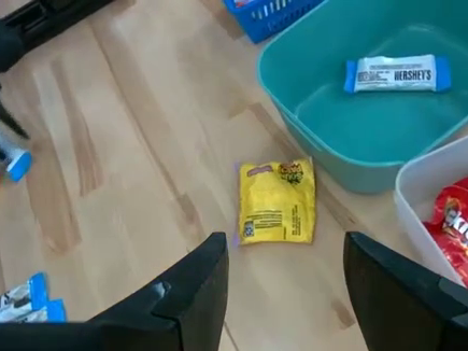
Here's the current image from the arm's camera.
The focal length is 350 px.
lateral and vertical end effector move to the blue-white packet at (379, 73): right: 3.8 inches; up: 1.8 inches
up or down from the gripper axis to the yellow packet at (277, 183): down
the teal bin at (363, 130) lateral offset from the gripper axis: right: 3.2 inches
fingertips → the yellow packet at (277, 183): 7.3 inches
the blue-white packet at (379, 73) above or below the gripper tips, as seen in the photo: above
